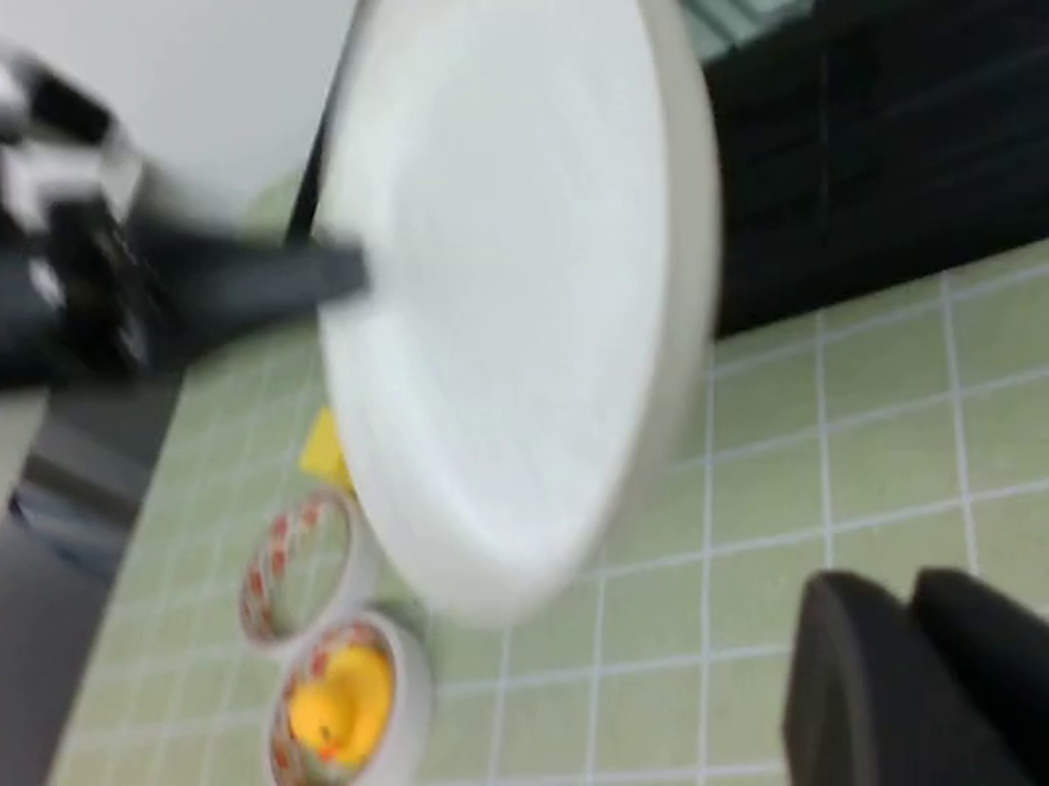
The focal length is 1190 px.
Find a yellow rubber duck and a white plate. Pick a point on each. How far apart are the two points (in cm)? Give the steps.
Yellow rubber duck: at (340, 711), depth ~ 51.4 cm
White plate: at (459, 174), depth ~ 35.1 cm
Offset across the image ~ 21.2 cm
Depth offset = 51.4 - 35.1 = 16.3 cm
Total distance = sqrt(offset across the image**2 + depth offset**2) = sqrt(21.2**2 + 16.3**2) = 26.7 cm
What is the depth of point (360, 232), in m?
0.396
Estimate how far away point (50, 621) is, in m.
1.278
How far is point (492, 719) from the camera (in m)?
0.490
